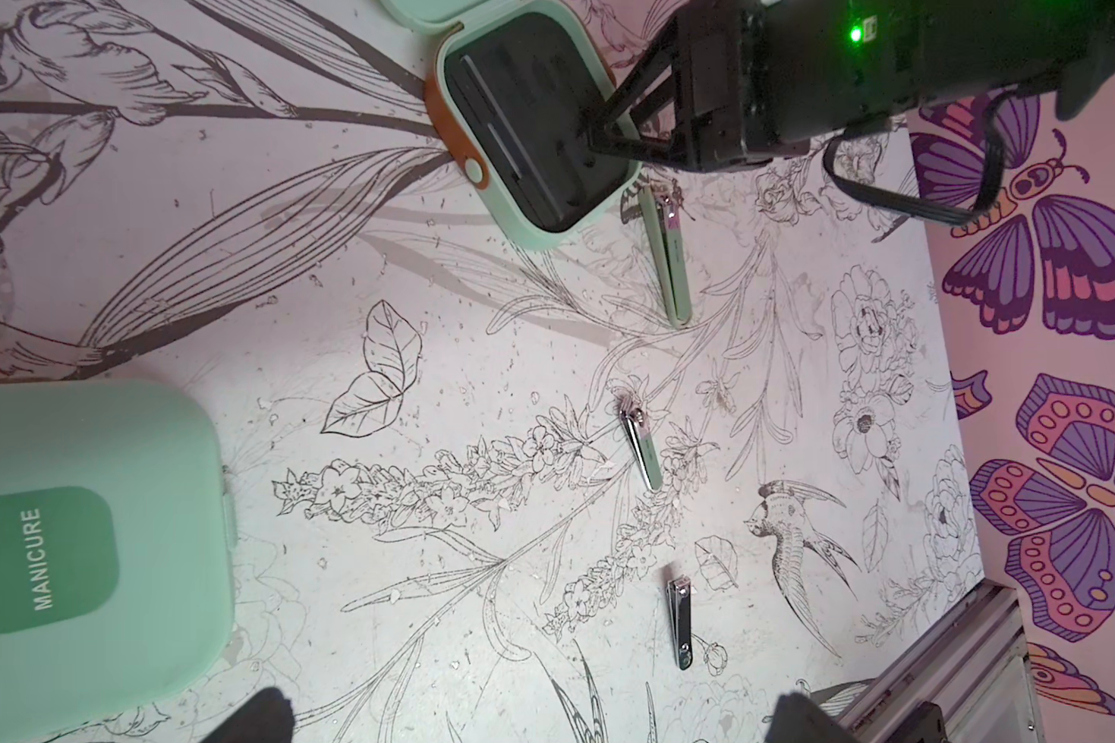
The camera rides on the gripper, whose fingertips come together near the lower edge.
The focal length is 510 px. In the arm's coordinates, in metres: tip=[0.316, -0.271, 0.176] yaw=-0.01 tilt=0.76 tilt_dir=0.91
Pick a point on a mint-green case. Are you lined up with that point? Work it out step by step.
Mint-green case: at (31, 508)
Going straight down, the gripper lands at: (358, 586)
Gap right in the picture ≈ -0.107 m
Gap up in the picture ≈ 0.035 m
Picture right, in the arm's axes = (cos(yaw), sin(yaw)) = (cos(-0.01), sin(-0.01)) = (1.000, -0.010)
Picture up, in the arm's axes = (-sin(yaw), cos(yaw)) = (0.010, 1.000)
Move = gap right × picture right + gap up × picture up = -0.107 × (1.000, -0.010) + 0.035 × (0.010, 1.000) = (-0.107, 0.036) m
New position = tip + move = (0.316, -0.271) + (-0.107, 0.036) = (0.209, -0.235) m
Distance to move = √((-0.107)² + 0.036²) = 0.113 m
Lined up (within 0.02 m)? 0.113 ≥ 0.02, so no
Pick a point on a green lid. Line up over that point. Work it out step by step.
Green lid: at (416, 14)
Going straight down, the gripper lands at: (358, 586)
Gap right in the picture ≈ 0.012 m
Gap up in the picture ≈ 0.253 m
Picture right, in the arm's axes = (cos(yaw), sin(yaw)) = (cos(-0.01), sin(-0.01)) = (1.000, -0.010)
Picture up, in the arm's axes = (-sin(yaw), cos(yaw)) = (0.010, 1.000)
Move = gap right × picture right + gap up × picture up = 0.012 × (1.000, -0.010) + 0.253 × (0.010, 1.000) = (0.015, 0.253) m
New position = tip + move = (0.316, -0.271) + (0.015, 0.253) = (0.331, -0.018) m
Distance to move = √(0.015² + 0.253²) = 0.253 m
Lined up before moving (within 0.02 m)? 0.253 ≥ 0.02, so no
